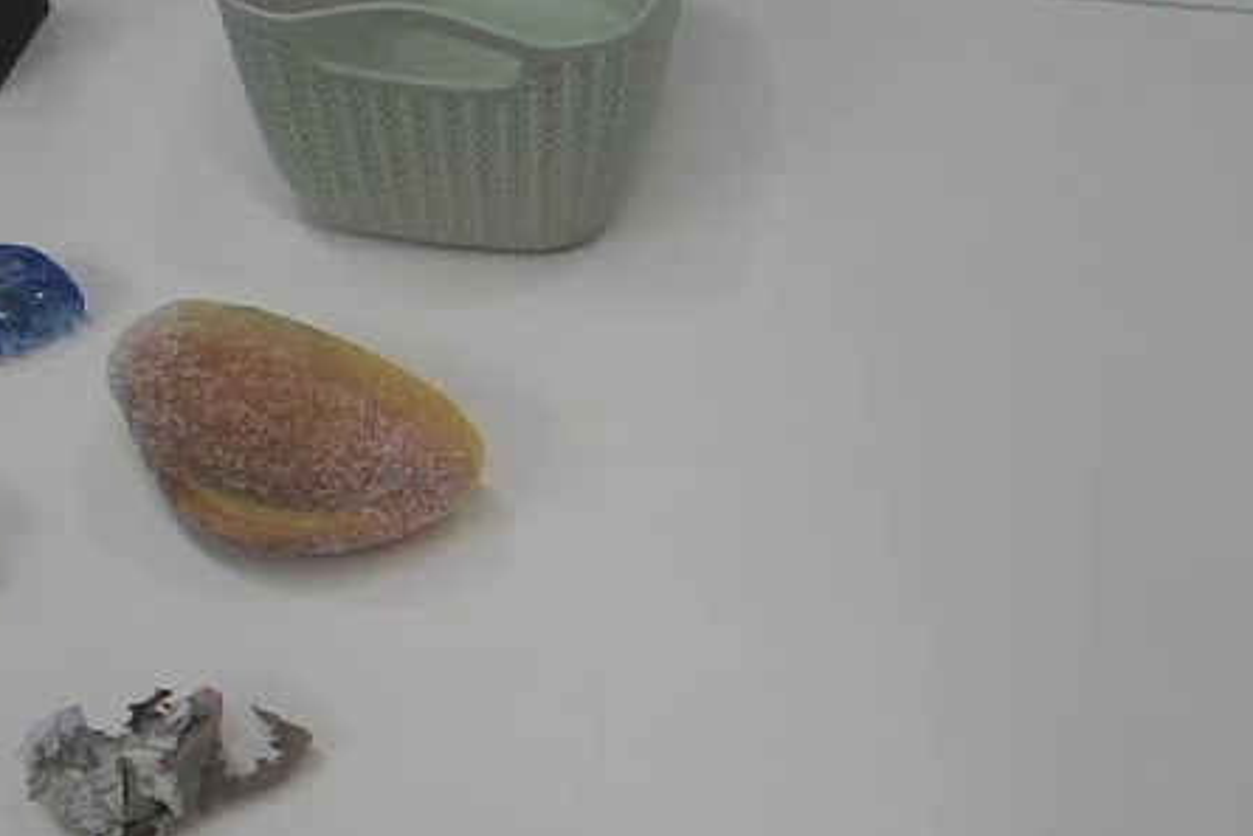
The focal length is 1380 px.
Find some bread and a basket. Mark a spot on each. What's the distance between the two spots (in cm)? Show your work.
Bread: at (297, 423), depth: about 38.2 cm
Basket: at (454, 111), depth: about 44.9 cm
Gap in the image plane: about 11.6 cm
Depth gap = 44.9 - 38.2 = 6.7 cm
Straight-line distance = sqrt(gap in the image plane^2 + depth gap^2) = sqrt(11.6^2 + 6.7^2) = 13.4 cm
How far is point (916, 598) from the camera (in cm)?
42.4
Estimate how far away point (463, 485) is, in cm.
41.2
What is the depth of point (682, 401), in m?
0.472
